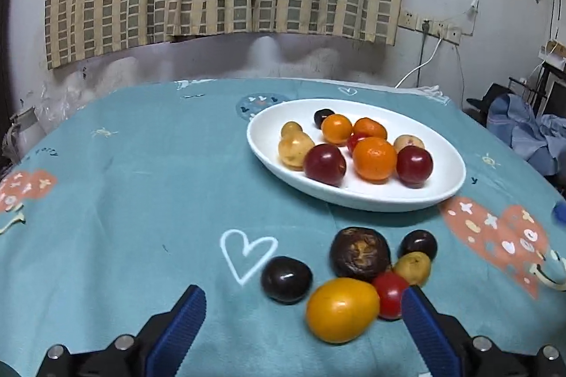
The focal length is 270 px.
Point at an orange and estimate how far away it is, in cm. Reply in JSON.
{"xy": [374, 156], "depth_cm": 25.4}
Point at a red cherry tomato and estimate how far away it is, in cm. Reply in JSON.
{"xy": [389, 284], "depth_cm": 15.6}
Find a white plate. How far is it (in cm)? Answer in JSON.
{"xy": [443, 156], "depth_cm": 30.7}
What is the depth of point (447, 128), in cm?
43.2
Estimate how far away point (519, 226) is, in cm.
24.0
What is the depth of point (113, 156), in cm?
27.4
